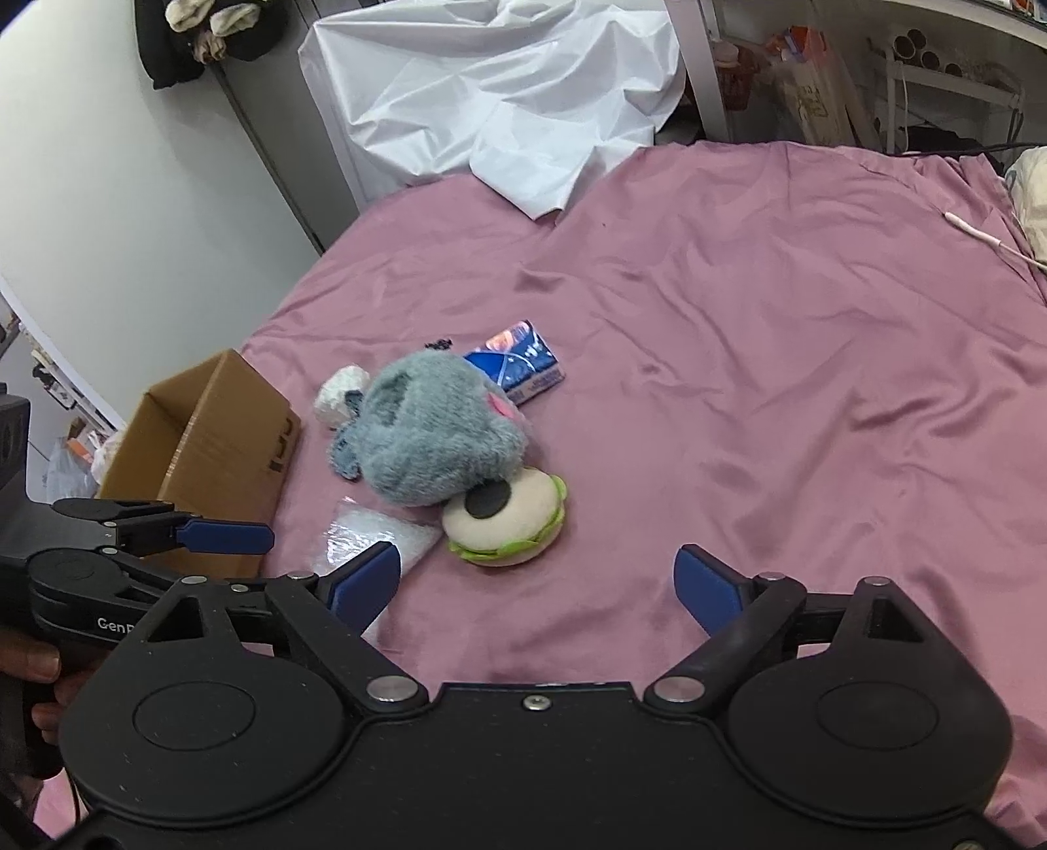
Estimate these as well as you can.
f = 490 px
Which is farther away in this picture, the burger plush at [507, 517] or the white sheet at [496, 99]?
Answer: the white sheet
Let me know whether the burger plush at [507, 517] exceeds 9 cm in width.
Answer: nope
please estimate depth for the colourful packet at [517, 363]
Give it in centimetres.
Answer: around 29.7 cm
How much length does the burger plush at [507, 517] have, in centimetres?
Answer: around 6.5 cm
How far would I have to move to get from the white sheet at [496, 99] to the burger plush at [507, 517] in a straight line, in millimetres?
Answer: around 722 mm
